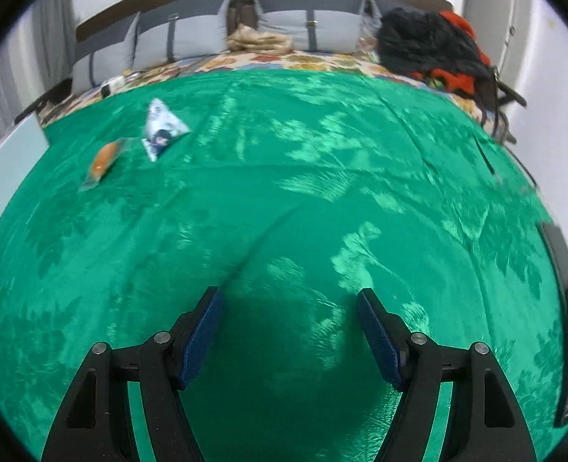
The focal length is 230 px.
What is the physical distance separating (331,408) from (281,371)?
0.107 feet

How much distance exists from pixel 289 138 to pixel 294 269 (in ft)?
0.472

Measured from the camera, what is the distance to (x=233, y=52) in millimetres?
872

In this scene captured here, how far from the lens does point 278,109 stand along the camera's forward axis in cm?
26.7

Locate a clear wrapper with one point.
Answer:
(104, 159)

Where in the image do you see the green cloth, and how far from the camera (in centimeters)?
(291, 206), 16.7 centimeters

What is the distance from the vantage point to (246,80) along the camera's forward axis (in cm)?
35.3

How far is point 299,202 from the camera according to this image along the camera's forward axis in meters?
0.170

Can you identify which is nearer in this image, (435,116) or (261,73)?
(435,116)

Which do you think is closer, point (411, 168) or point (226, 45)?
point (411, 168)

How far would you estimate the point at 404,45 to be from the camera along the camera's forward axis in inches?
26.13

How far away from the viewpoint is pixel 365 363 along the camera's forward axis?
0.104 metres

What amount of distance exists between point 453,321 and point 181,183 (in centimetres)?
23.0

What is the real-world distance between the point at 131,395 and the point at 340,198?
194 millimetres

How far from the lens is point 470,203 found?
0.174 metres

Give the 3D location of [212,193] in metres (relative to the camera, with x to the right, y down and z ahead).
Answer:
(-0.056, -0.029, 0.175)

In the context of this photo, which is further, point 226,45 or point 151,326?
point 226,45

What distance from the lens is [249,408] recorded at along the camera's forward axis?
0.297 feet

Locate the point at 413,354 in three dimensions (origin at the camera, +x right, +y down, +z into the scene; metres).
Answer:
(0.045, 0.044, 0.065)

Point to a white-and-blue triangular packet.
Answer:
(162, 129)
